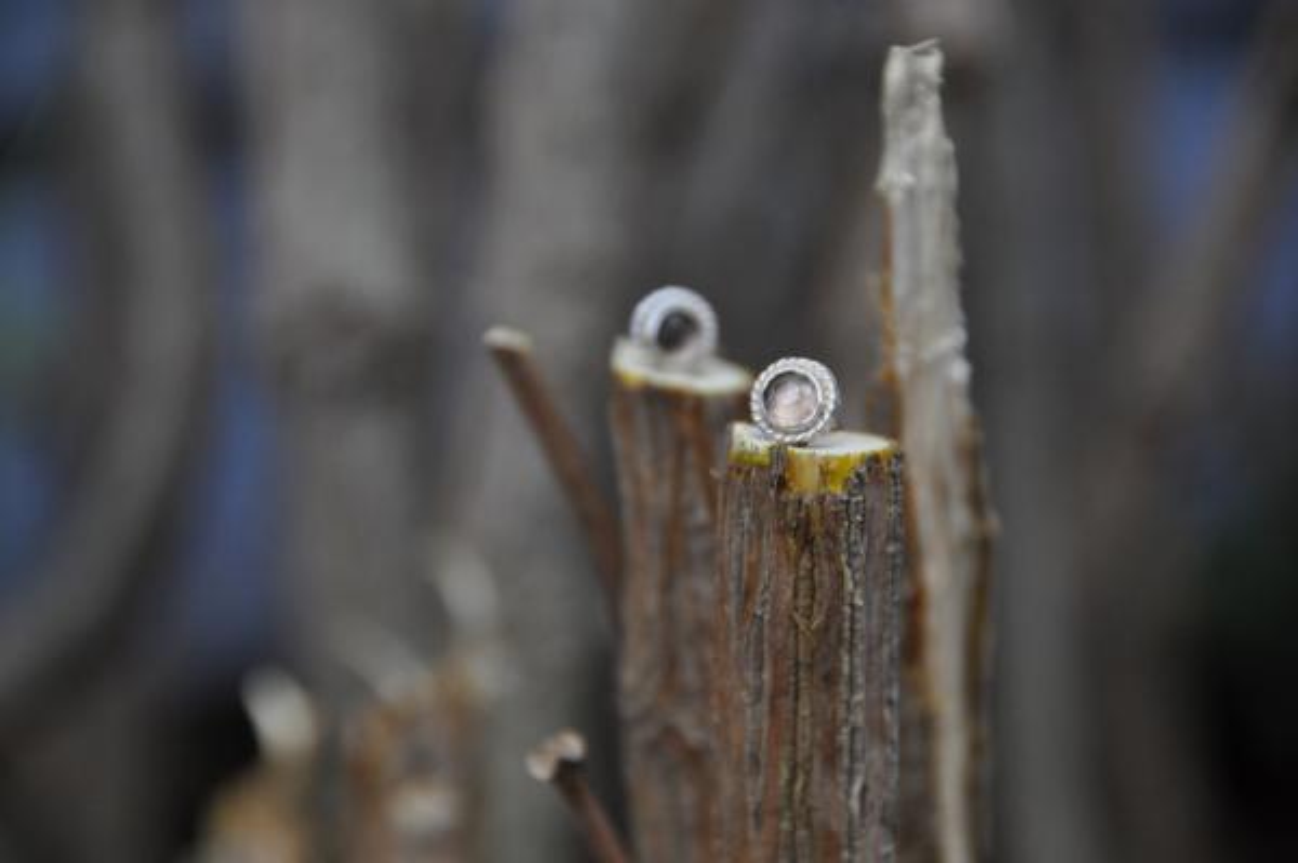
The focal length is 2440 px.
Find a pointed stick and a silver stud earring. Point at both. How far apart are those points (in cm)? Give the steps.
Pointed stick: at (561, 453), depth ≈ 24.5 cm
Silver stud earring: at (795, 401), depth ≈ 20.1 cm
Gap across the image ≈ 2.1 cm
Depth gap = 24.5 - 20.1 = 4.4 cm
Total distance = sqrt(gap across the image^2 + depth gap^2) = sqrt(2.1^2 + 4.4^2) = 4.9 cm
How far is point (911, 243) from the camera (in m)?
0.226
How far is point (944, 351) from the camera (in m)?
0.231
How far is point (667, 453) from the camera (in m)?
0.231
